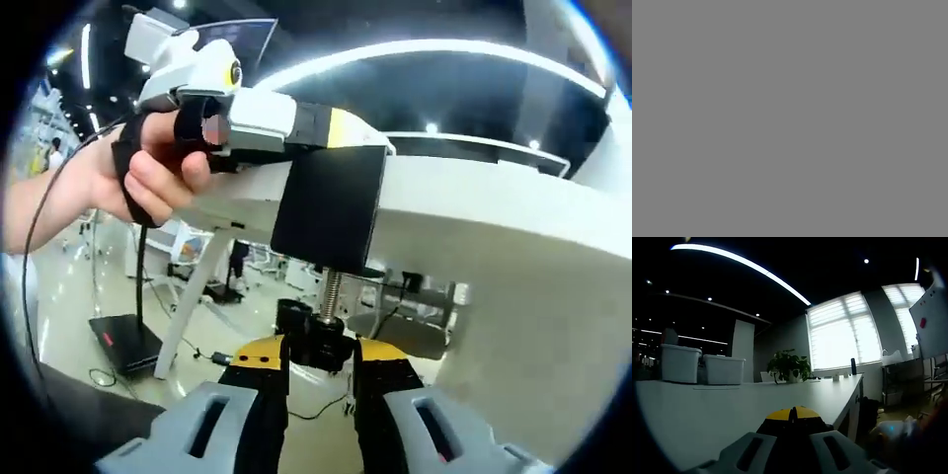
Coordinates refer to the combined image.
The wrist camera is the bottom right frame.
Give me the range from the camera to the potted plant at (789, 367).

90.9 centimetres.

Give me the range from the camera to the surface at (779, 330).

325.5 centimetres.

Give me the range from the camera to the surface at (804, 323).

267.9 centimetres.

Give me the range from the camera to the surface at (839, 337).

212.5 centimetres.

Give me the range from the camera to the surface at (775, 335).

334.3 centimetres.

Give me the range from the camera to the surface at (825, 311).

239.9 centimetres.

